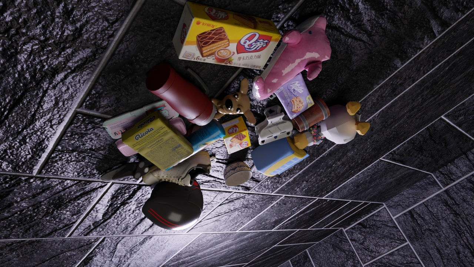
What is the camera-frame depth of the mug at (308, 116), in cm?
116.0
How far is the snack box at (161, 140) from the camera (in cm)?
95.2
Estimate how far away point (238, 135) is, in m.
1.091
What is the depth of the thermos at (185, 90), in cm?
87.4
